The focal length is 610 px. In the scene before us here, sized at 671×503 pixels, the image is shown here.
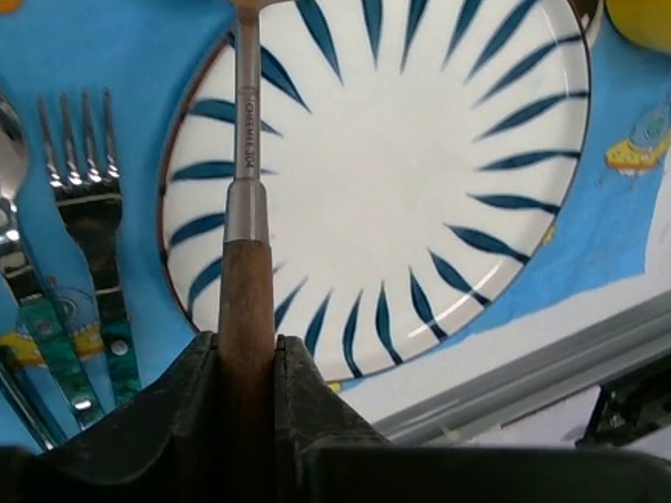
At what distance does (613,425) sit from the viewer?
50.8 cm

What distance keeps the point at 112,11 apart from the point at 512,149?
187 mm

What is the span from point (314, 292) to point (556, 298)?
0.177 metres

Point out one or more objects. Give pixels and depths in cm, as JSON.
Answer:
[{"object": "striped plate", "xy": [407, 152], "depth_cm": 26.6}, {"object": "metal spatula", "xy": [249, 290], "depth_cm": 12.5}, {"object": "fork", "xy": [85, 213], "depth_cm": 21.2}]

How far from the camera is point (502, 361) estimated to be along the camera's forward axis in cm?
39.7

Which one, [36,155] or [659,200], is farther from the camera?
[659,200]

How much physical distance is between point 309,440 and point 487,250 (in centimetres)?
25.3

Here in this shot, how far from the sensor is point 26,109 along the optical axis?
188mm

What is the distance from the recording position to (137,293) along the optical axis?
240mm

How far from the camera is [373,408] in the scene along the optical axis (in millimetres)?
359

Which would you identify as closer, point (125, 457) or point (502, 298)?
point (125, 457)

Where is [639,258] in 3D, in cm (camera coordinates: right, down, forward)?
(19.3, 0.5, 40.5)

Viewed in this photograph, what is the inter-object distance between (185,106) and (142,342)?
0.108 metres

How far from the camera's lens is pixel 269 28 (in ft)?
0.683

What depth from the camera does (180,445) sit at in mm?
78

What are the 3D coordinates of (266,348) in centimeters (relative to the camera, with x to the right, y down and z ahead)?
(-1.4, 2.0, 12.4)

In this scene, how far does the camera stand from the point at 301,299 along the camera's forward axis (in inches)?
10.99

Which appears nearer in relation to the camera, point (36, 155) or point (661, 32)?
point (36, 155)
